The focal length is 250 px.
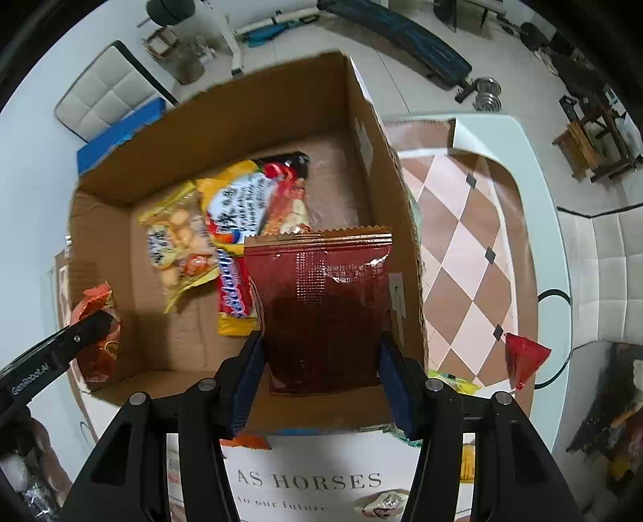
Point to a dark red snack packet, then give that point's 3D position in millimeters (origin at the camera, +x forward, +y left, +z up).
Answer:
(321, 309), at (100, 0, -15)

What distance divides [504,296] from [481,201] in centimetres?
10.7

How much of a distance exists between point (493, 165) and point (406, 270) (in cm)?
20.6

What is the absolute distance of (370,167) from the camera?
0.608ft

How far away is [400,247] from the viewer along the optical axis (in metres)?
0.156

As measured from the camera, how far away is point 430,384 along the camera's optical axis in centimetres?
7.1

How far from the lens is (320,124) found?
0.228 m

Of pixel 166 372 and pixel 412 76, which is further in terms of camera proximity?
pixel 412 76

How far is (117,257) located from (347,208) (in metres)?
0.294

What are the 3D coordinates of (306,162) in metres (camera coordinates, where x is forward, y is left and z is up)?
(0.221, 0.015, 0.105)

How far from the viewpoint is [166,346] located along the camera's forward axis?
0.265 meters

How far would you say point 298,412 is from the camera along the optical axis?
0.148 metres

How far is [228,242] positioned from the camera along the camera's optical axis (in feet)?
0.693

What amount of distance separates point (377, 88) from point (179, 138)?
114.2 centimetres

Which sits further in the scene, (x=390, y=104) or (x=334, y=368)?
(x=390, y=104)

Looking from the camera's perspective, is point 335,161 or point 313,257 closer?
point 313,257

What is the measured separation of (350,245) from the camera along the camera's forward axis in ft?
0.325

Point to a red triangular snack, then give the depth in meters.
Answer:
(522, 357), 0.191 meters

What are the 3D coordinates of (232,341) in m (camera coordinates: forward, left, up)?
(0.253, 0.099, -0.076)
